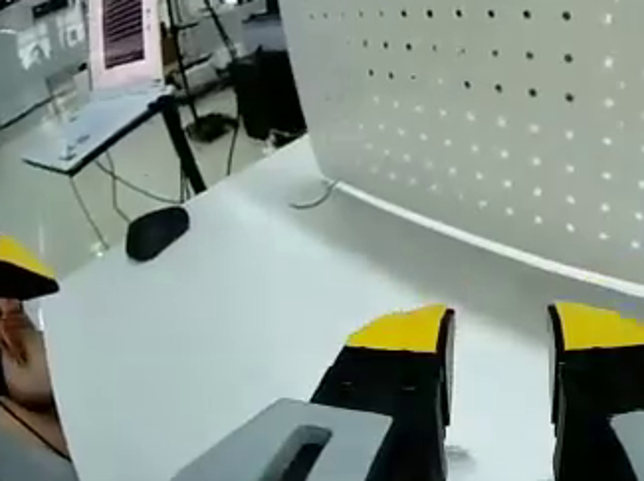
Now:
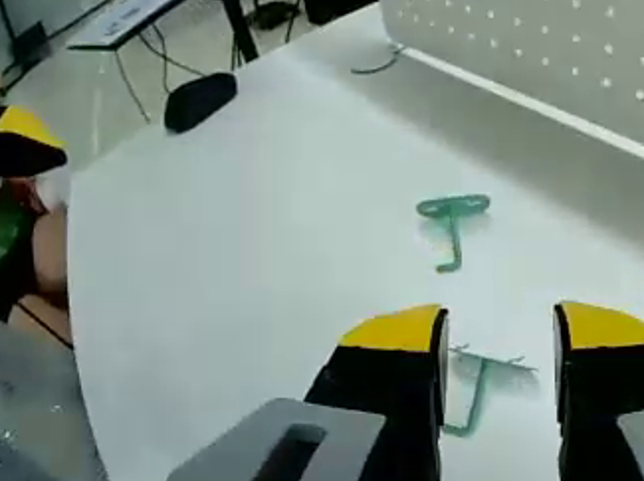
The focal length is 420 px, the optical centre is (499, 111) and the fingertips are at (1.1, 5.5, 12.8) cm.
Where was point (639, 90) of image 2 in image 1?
[566, 196]
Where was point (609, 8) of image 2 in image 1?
[531, 125]
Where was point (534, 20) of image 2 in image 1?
[462, 141]
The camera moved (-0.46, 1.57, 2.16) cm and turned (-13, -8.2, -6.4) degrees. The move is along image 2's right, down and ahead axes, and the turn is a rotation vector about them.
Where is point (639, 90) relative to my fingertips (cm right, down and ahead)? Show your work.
In image 1: (566, 196)
Lens distortion: too large to triangulate
Depth ≈ 26.4 cm
Right of the camera ≈ 9.1 cm
Down from the camera ≈ -1.4 cm
Offset = (right, down, depth) - fingertips = (9.1, -1.4, 26.4) - (1.1, 5.5, 12.8) = (8.0, -6.9, 13.6) cm
Would the fingertips close on that exact spot? no
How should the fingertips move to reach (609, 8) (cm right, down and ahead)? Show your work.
In image 1: (531, 125)
Lens distortion: too large to triangulate
Depth ≈ 25.0 cm
Right of the camera ≈ 6.8 cm
Down from the camera ≈ -6.4 cm
Offset = (right, down, depth) - fingertips = (6.8, -6.4, 25.0) - (1.1, 5.5, 12.8) = (5.7, -11.9, 12.2) cm
Would the fingertips close on that exact spot? no
